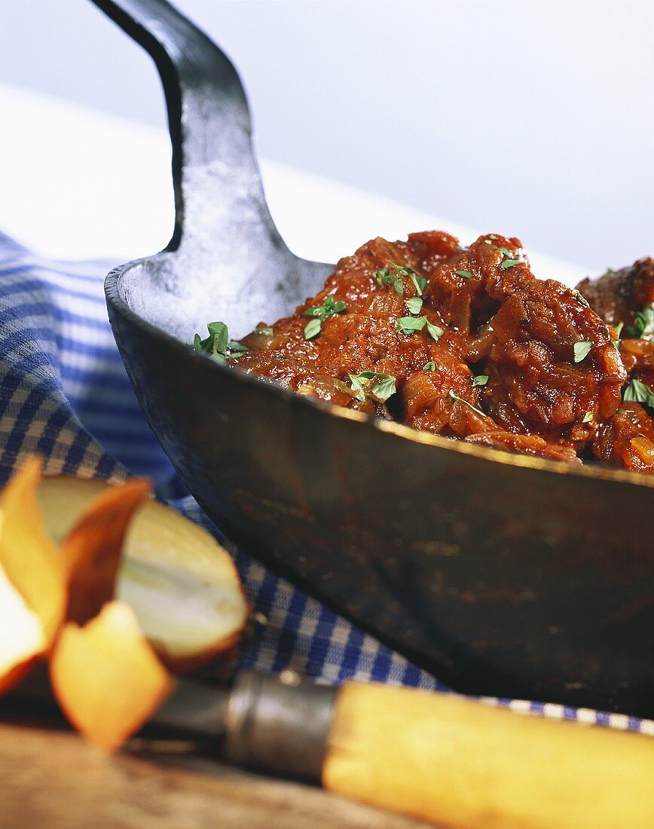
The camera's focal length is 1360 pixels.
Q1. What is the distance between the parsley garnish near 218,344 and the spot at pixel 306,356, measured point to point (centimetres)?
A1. 3.3

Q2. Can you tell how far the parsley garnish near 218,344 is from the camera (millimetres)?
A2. 492

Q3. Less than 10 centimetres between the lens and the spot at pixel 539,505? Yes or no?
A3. no

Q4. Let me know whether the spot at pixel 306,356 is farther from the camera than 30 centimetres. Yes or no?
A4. yes

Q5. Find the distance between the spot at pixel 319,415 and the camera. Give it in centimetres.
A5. 36.1

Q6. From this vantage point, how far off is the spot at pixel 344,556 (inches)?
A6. 15.4

